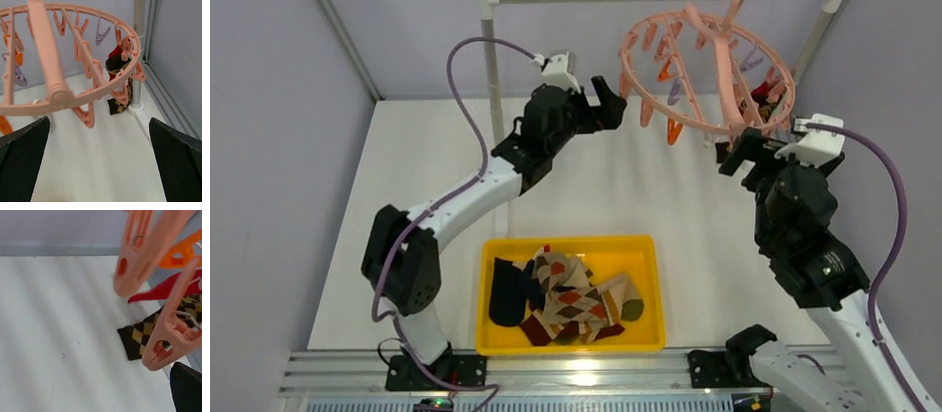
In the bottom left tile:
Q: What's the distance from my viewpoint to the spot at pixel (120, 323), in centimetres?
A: 58.8 cm
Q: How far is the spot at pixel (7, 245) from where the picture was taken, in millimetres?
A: 538 mm
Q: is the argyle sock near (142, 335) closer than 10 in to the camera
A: no
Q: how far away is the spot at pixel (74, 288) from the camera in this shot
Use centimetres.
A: 56.9 cm
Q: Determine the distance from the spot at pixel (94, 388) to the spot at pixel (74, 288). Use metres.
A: 0.197 m
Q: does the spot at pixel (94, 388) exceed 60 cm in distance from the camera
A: no
